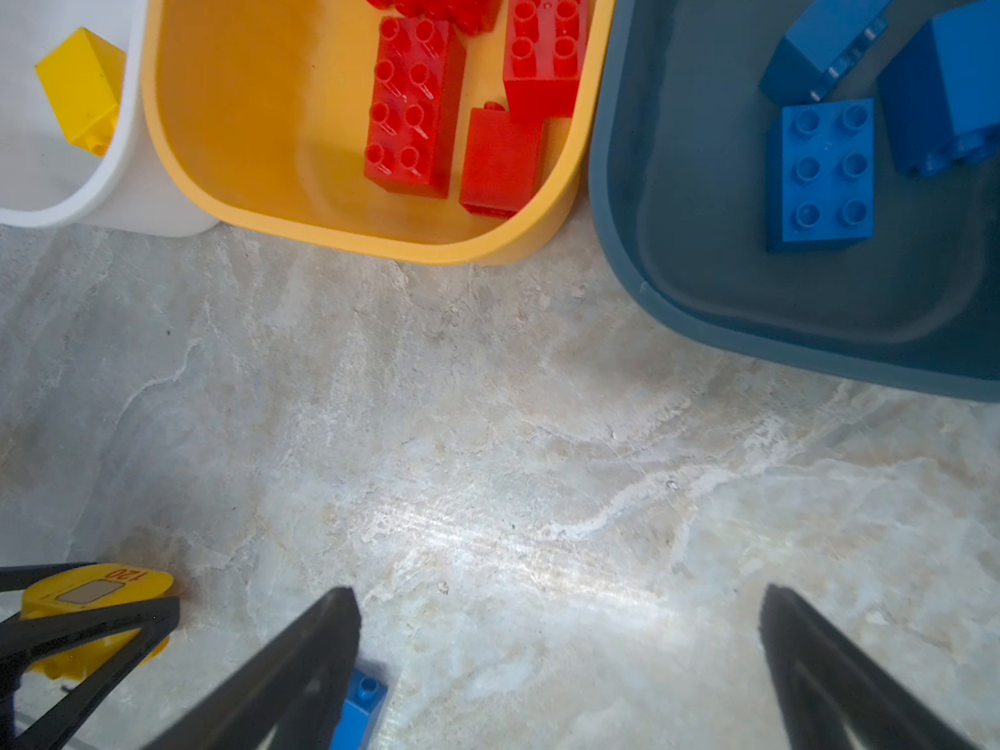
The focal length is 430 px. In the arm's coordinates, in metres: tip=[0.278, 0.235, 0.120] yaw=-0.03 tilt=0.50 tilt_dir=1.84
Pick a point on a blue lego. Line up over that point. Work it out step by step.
Blue lego: at (969, 83)
Spot straight below the gripper: (594, 485)
Error right in the image: about 0.128 m
Error up in the image: about 0.139 m
Image right, in the arm's axes = (cos(yaw), sin(yaw)) = (cos(-0.03), sin(-0.03)) = (1.000, -0.030)
Image up, in the arm's axes = (-sin(yaw), cos(yaw)) = (0.030, 1.000)
Move = error right * image right + error up * image up = 0.128 * (1.000, -0.030) + 0.139 * (0.030, 1.000) = (0.132, 0.135) m
Goal = tip + move = (0.278, 0.235) + (0.132, 0.135) = (0.410, 0.370) m
Distance to move = sqrt(0.132^2 + 0.135^2) = 0.189 m
Lined up already (within 0.02 m)? 0.189 >= 0.02, so no
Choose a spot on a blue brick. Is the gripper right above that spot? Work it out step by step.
Blue brick: at (819, 136)
Spot straight below the gripper: (594, 485)
Error right in the image: about 0.087 m
Error up in the image: about 0.132 m
Image right, in the arm's axes = (cos(yaw), sin(yaw)) = (cos(-0.03), sin(-0.03)) = (1.000, -0.030)
Image up, in the arm's axes = (-sin(yaw), cos(yaw)) = (0.030, 1.000)
Move = error right * image right + error up * image up = 0.087 * (1.000, -0.030) + 0.132 * (0.030, 1.000) = (0.091, 0.129) m
Goal = tip + move = (0.278, 0.235) + (0.091, 0.129) = (0.369, 0.364) m
Distance to move = sqrt(0.091^2 + 0.129^2) = 0.158 m
Lined up (within 0.02 m)? 0.158 >= 0.02, so no
